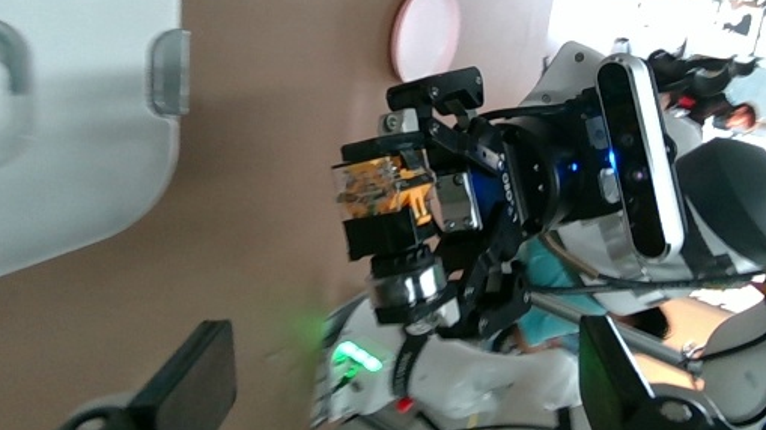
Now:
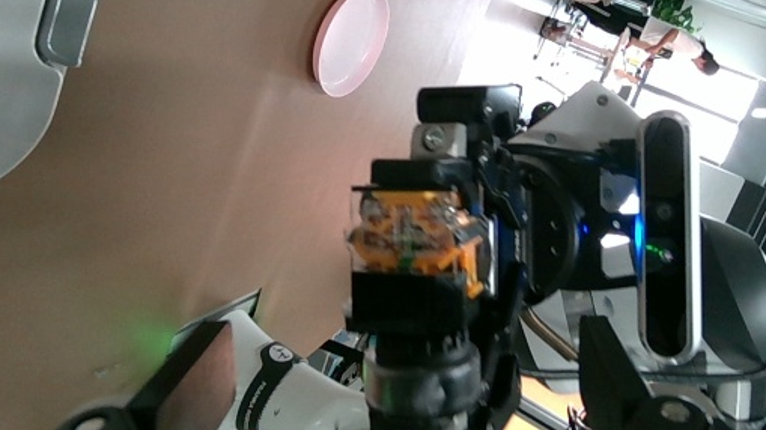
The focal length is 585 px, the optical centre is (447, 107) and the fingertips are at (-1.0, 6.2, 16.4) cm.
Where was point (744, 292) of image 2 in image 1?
[752, 198]
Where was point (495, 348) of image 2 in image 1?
[479, 265]
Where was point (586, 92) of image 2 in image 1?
[566, 52]
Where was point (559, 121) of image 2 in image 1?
[550, 81]
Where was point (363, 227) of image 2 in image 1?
[344, 192]
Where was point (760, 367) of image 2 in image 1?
out of view
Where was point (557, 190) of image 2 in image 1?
[536, 140]
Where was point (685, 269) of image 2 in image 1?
[653, 184]
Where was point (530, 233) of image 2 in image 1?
[515, 178]
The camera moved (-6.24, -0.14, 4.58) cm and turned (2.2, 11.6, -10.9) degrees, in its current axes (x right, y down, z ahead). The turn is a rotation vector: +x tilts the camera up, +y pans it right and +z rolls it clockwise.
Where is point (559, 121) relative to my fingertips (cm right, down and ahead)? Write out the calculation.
In image 1: (550, 81)
Lens distortion: small
With the camera's turn undone = (550, 81) rotated by (-2.2, -11.6, 10.9) degrees = (432, 112)
Parallax in x = 432 - 559 = -127 px
Pixels from centre = 432 - 447 = -15 px
Depth = (focal length * move right - pixels from centre * move ahead) / parallax = (585 * (-6.24) - (-15) * 4.58) / (-127) = (-3650.4 - (-68.7)) / (-127) = -3581.7 / (-127) = 28.2 cm
Right of the camera = (x - centre x) * depth / focal length = (559 - 447) * 28.2 / 585 = 5.4 cm
Down from the camera = (y - centre y) * depth / focal length = (121 - 107) * 28.2 / 585 = 0.7 cm
From the fingertips = (right, down, depth) - fingertips = (5.4, 0.7, 28.2) - (-1.0, 6.2, 16.4) = (6.4, -5.5, 11.8) cm
Between the fingers? no
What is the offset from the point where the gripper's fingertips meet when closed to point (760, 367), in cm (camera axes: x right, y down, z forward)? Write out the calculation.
In image 1: out of view, so can't triangulate
Depth ≈ 26.7 cm
Right of the camera ≈ 14.5 cm
Down from the camera ≈ 12.0 cm
From the fingertips = (right, down, depth) - fingertips = (14.5, 12.0, 26.7) - (-1.0, 6.2, 16.4) = (15.5, 5.8, 10.3) cm
Between the fingers? no
